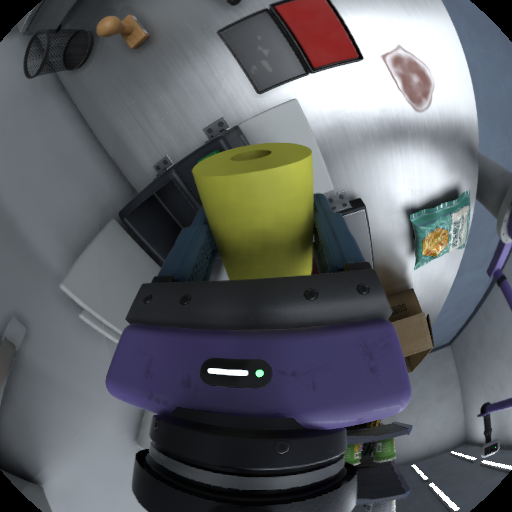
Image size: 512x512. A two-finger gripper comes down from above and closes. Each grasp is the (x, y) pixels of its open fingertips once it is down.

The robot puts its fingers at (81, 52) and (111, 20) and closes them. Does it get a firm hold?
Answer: No

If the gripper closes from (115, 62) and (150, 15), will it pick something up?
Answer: No

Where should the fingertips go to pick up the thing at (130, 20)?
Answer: [[100, 45], [135, 9]]

